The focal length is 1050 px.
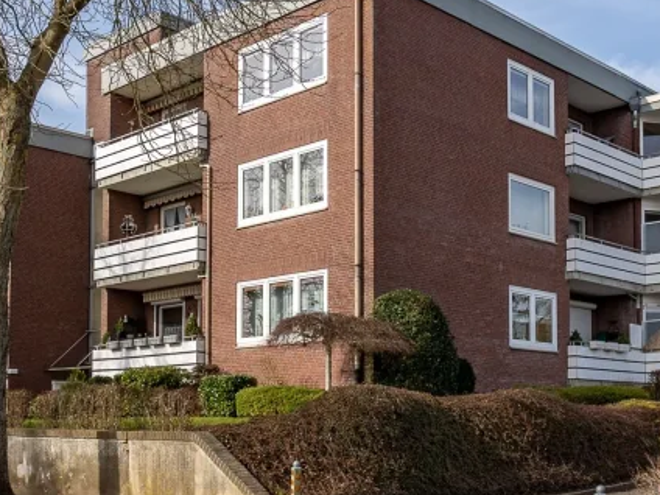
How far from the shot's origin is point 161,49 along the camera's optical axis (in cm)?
1508

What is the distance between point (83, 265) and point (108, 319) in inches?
128

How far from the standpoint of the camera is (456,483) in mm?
14396

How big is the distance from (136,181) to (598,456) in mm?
15887

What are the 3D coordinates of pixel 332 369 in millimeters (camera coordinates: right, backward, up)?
(48, -20852, -2434)

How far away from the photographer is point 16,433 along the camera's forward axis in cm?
1723

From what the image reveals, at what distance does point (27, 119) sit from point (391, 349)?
7727 millimetres

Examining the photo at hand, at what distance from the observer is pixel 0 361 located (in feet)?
45.1

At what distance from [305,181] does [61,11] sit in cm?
1006

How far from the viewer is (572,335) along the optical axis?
89.0 ft

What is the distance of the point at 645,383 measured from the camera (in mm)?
28238

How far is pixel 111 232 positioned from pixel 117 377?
5.29 m

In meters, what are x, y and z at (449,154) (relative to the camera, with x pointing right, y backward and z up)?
(2.63, -23.33, 2.04)

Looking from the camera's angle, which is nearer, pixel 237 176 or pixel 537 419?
pixel 537 419

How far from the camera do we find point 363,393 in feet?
46.5

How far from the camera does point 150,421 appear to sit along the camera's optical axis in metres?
15.7

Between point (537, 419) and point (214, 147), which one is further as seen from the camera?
point (214, 147)

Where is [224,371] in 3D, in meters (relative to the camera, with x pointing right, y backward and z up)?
(-2.39, -23.87, -2.82)

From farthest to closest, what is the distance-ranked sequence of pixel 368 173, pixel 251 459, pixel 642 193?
pixel 642 193
pixel 368 173
pixel 251 459

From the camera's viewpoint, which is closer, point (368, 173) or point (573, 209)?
point (368, 173)

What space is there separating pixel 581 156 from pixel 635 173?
3166mm

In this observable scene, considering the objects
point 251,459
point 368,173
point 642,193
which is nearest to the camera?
point 251,459

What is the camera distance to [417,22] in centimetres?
2293
